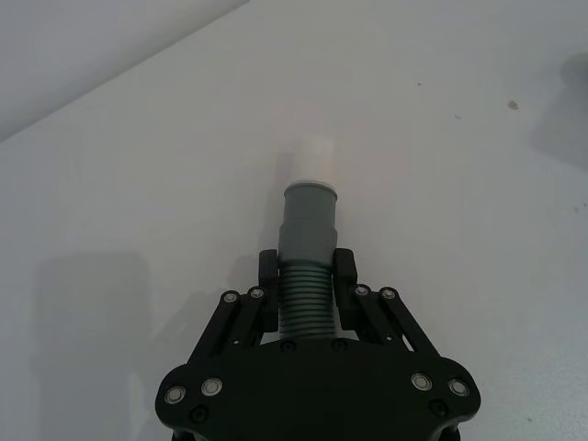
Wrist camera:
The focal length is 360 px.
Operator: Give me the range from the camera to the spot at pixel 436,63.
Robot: about 0.223 m
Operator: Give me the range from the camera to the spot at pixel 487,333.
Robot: about 0.165 m
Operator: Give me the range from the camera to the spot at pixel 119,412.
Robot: about 0.172 m
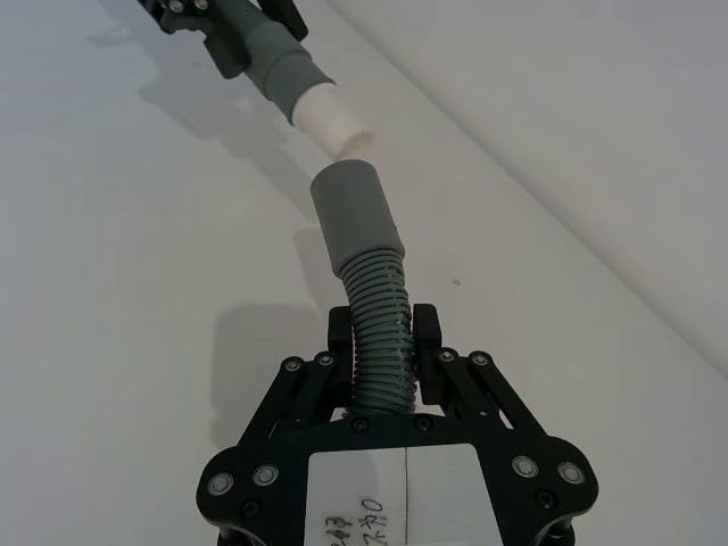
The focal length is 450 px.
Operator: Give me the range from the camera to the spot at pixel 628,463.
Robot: about 0.248 m
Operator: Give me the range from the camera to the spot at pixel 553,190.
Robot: about 0.385 m
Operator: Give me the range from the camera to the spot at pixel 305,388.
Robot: about 0.140 m
